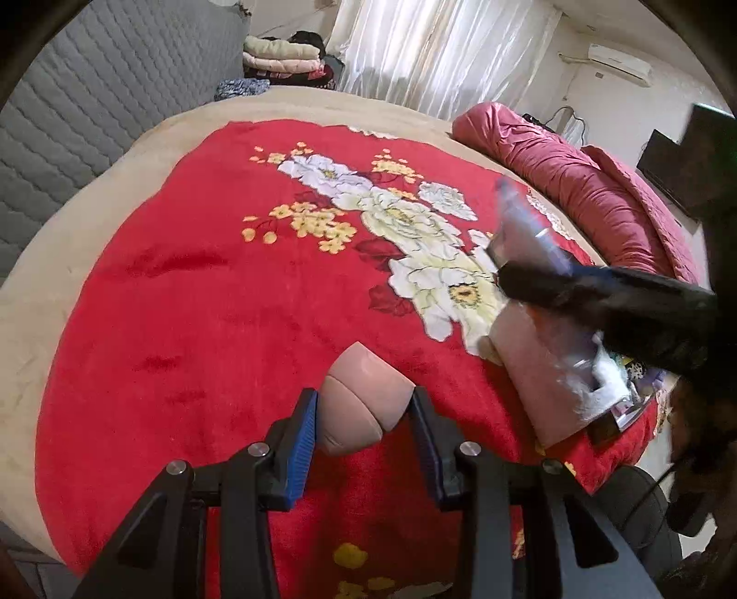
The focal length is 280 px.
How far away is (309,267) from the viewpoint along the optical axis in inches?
9.39

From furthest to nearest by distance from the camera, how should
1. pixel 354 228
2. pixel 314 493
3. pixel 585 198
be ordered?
pixel 585 198, pixel 354 228, pixel 314 493

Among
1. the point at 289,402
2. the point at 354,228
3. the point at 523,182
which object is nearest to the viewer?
the point at 289,402

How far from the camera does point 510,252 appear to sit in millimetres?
120

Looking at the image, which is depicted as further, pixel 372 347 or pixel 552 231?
pixel 552 231

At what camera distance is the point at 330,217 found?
0.299m

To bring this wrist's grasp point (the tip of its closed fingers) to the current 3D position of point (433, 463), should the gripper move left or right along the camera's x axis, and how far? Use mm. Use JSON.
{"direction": "right", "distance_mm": 20}

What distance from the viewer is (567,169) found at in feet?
2.388

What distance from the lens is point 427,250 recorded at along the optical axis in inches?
12.18

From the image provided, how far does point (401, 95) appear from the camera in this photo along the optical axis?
2070 millimetres

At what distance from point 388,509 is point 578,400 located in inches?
5.78

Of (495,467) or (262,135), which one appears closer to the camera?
(495,467)

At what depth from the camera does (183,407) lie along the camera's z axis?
0.443ft

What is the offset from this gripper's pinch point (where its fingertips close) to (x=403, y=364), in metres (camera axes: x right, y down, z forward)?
(0.028, -0.004, 0.073)

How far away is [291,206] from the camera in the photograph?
0.295 metres

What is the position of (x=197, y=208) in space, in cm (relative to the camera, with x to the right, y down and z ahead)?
(-18.1, -12.3, 24.8)

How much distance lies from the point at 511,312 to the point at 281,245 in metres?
0.212

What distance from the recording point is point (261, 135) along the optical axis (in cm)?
42.7

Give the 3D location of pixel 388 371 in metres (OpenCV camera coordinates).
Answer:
(0.009, 0.020, 0.113)

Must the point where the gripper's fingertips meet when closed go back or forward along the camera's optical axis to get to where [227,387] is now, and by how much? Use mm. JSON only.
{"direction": "forward", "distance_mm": 23}

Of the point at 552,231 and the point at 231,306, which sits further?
the point at 552,231

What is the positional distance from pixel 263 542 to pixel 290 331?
15.7 cm

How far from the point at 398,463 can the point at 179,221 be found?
288 millimetres

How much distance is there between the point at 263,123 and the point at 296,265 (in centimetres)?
46.8

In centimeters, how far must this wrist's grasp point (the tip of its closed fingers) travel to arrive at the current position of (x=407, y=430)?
6.0

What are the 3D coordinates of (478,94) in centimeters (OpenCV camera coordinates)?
(118.2, -238.6, 206.6)

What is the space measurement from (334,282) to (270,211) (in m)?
0.123
